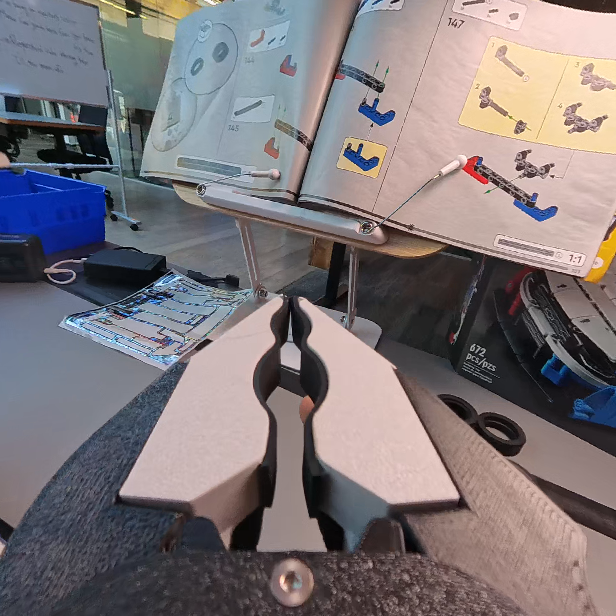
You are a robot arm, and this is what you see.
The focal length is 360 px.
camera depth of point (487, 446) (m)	0.07
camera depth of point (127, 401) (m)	0.31
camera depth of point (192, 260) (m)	2.60
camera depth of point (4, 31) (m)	2.23
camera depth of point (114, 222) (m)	3.26
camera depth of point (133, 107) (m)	4.93
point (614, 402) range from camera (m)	0.32
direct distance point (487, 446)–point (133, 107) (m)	6.06
